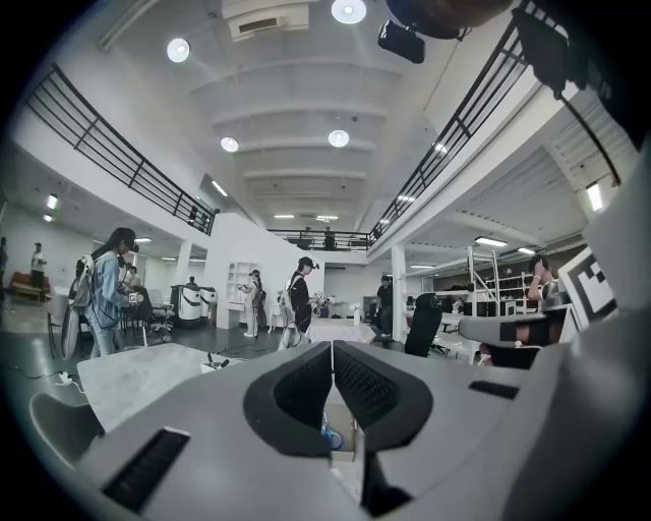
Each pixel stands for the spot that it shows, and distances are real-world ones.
direct distance point (312, 157)–point (229, 283): 5.15 metres
camera range to point (229, 283): 4.04 metres
depth of point (333, 254): 5.74 metres
point (298, 205) / point (334, 216) distance: 2.03 metres
depth to point (275, 315): 3.99 metres
point (298, 205) distance from lens: 7.52 metres
true distance point (267, 167) to point (333, 254): 4.39 metres
